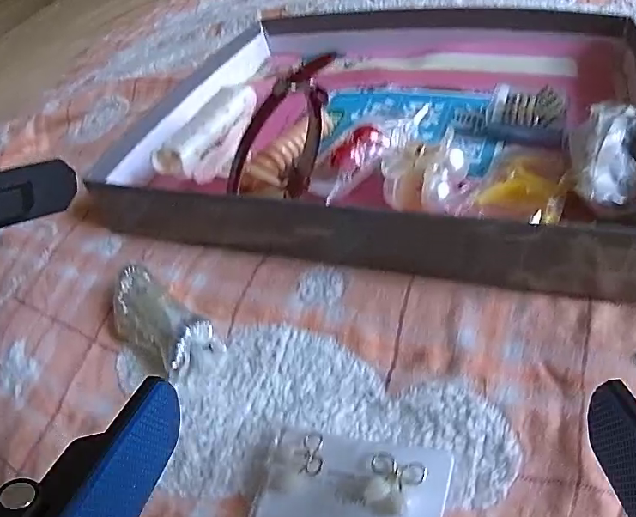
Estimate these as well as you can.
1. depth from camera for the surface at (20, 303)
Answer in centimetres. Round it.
29 centimetres, roughly.
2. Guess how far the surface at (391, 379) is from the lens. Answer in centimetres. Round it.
Somewhere near 20 centimetres.
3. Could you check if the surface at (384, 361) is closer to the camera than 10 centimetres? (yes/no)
No
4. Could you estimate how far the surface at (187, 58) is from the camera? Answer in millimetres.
About 497 millimetres.
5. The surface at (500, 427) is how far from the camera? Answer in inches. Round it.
Depth: 7 inches.
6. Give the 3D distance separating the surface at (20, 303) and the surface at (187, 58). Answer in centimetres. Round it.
Around 31 centimetres, point to point.
